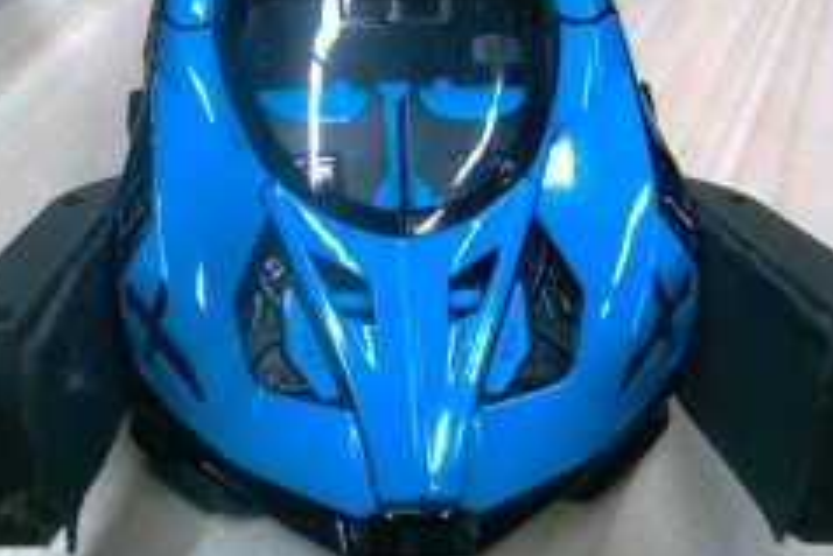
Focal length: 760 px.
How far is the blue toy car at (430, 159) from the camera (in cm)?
8.3
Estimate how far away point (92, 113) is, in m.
0.123
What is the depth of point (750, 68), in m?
0.130
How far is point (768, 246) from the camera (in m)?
0.072
